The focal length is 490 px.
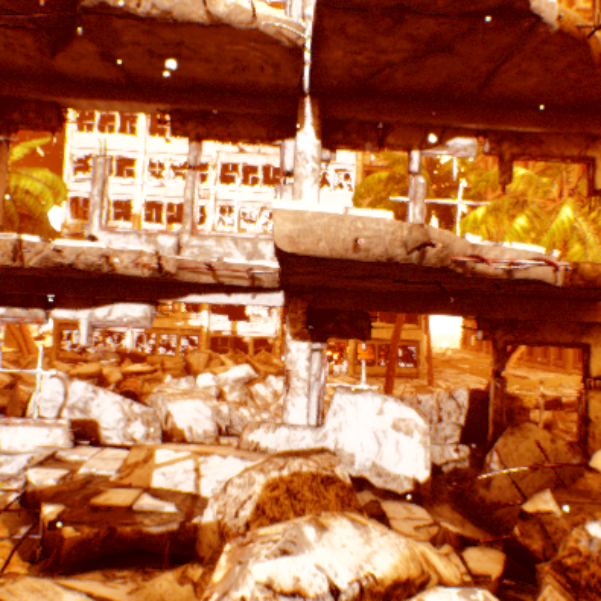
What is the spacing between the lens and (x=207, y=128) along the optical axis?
768cm

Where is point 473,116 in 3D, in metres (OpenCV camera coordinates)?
(2.73, -2.89, 7.60)

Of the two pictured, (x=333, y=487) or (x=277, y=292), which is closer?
(x=333, y=487)

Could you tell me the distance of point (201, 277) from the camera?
6803mm

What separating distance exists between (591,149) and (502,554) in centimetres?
638

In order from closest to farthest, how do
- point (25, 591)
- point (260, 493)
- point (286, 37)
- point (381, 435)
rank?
point (25, 591), point (260, 493), point (286, 37), point (381, 435)

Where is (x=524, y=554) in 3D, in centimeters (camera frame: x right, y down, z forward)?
(217, 247, 469)

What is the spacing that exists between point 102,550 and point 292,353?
11.4 feet

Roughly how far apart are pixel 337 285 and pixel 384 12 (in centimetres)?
319

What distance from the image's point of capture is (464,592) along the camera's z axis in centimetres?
218

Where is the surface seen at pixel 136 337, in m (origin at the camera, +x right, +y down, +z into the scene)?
(-11.14, 2.49, 33.30)

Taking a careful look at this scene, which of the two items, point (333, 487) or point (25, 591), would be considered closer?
point (25, 591)

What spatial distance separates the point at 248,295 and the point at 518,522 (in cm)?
456

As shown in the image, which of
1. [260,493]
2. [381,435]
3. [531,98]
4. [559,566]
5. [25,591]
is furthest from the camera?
[531,98]

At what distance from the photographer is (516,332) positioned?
7.67m

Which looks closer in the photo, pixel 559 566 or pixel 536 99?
pixel 559 566

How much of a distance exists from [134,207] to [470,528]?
31.9 meters

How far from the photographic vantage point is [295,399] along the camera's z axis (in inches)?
289

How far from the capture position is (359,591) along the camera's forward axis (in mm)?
2520

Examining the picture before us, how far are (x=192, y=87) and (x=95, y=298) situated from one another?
11.6 ft

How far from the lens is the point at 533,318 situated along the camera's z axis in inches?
296

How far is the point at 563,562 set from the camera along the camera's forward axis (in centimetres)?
304

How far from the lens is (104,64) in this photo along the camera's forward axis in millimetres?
6685
